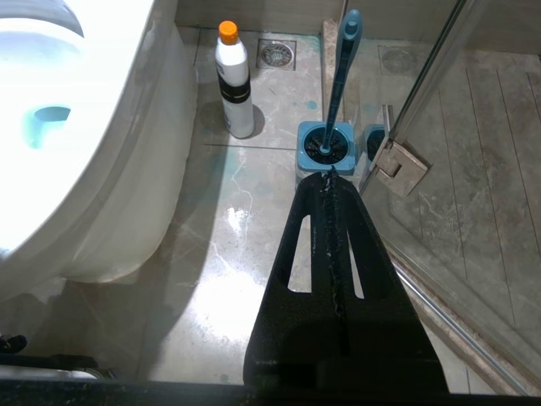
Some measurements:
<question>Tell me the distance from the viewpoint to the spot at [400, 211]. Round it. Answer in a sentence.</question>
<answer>In camera coordinates, the spot at [400, 211] has a depth of 0.50m.</answer>
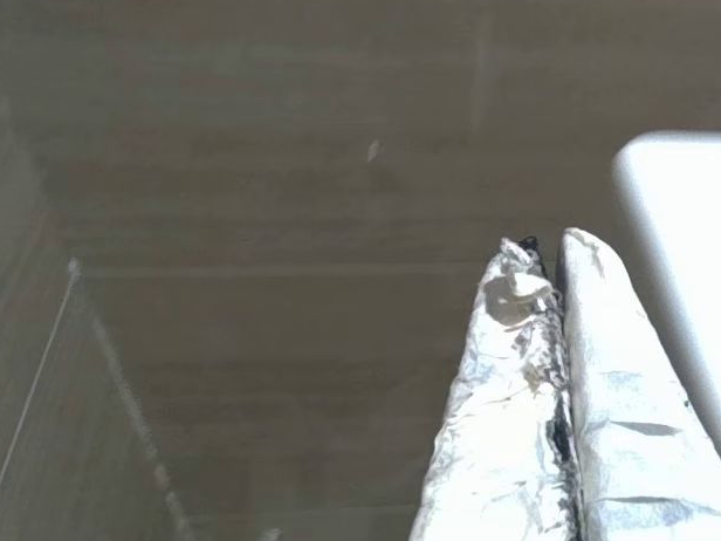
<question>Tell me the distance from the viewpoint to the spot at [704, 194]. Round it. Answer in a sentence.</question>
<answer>In camera coordinates, the spot at [704, 194] has a depth of 0.25m.</answer>
